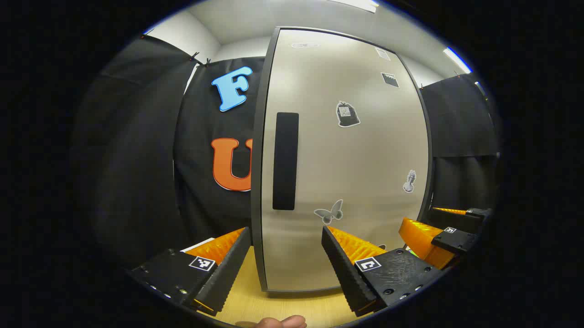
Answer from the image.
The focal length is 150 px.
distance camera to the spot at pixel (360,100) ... 217 mm
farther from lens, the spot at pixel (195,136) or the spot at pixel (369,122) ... the spot at pixel (195,136)
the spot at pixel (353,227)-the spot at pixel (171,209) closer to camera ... the spot at pixel (353,227)
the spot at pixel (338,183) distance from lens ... 219 mm
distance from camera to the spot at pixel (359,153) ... 218 mm
